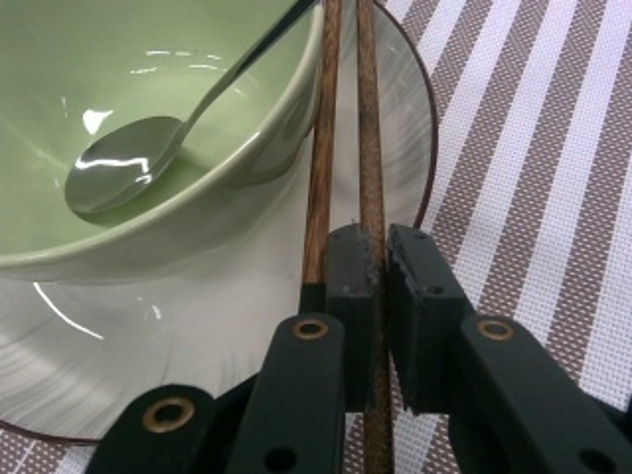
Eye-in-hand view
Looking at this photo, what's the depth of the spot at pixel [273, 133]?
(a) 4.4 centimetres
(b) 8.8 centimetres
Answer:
b
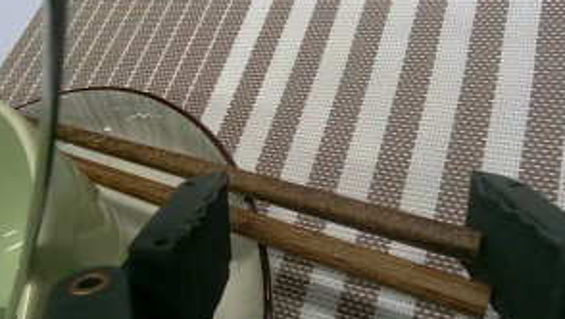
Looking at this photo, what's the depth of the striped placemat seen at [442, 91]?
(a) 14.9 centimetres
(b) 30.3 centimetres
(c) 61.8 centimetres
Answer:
a
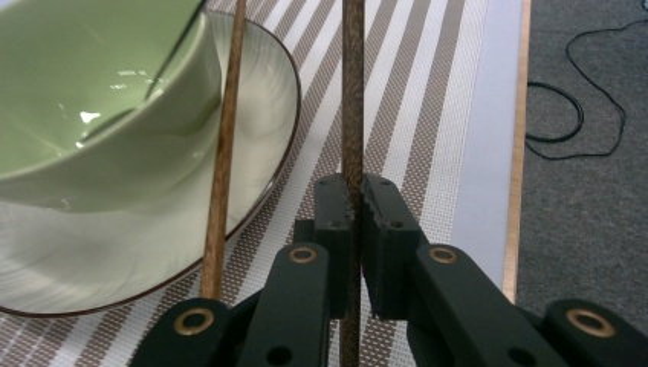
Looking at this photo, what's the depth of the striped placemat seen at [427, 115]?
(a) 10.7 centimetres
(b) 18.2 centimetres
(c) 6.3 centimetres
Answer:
b
